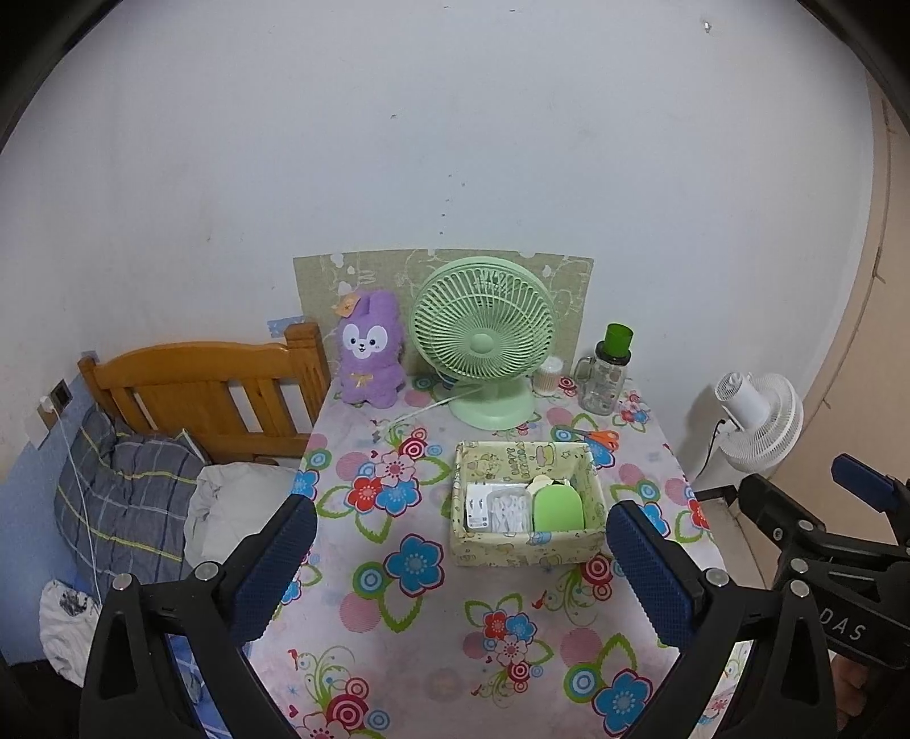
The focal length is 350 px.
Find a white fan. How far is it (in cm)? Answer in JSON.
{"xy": [757, 421], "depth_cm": 66.1}
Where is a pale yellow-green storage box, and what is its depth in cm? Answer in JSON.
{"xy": [526, 550], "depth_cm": 39.8}
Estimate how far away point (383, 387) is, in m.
0.670
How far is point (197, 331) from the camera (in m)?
0.672
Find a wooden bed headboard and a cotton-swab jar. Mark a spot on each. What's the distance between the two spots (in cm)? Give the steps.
Wooden bed headboard: at (216, 387), depth: about 74.3 cm
Cotton-swab jar: at (549, 376), depth: about 70.5 cm
Offset in the image plane: about 80.9 cm
Depth offset = 74.3 - 70.5 = 3.8 cm
Distance = sqrt(offset in the image plane^2 + depth offset^2) = sqrt(80.9^2 + 3.8^2) = 81.0 cm
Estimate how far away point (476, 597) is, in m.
0.408
